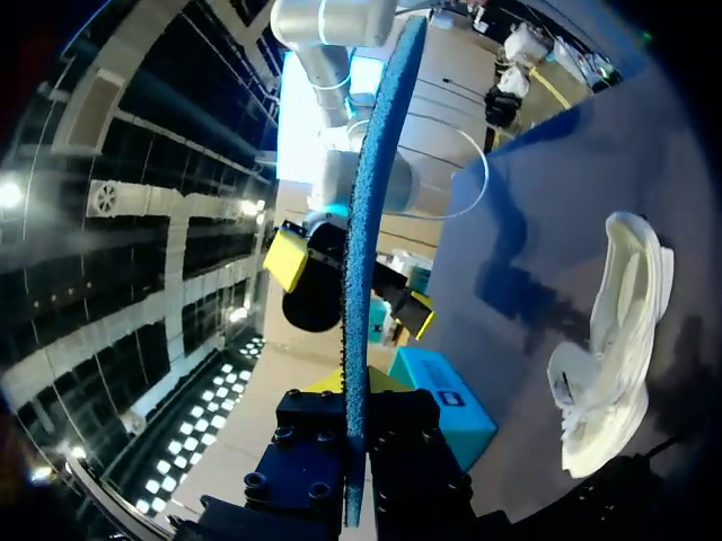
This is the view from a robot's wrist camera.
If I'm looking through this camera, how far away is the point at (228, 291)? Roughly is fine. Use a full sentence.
From where the picture was taken, the point at (228, 291) is about 6.0 metres away.
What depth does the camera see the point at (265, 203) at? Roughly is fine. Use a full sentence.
The point at (265, 203) appears at a camera distance of 6.5 metres.
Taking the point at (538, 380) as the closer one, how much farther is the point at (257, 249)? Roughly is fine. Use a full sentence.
Seen from the camera, the point at (257, 249) lies further off than the point at (538, 380) by about 6.5 metres.
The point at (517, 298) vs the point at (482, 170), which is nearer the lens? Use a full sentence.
Of the point at (517, 298) and the point at (482, 170), nearest the camera position is the point at (517, 298).
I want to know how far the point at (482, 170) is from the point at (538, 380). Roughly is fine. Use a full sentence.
distance from the point at (482, 170) to the point at (538, 380) is roughly 0.6 metres
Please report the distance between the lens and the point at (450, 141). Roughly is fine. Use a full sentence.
The point at (450, 141) lies at roughly 1.9 metres from the camera.
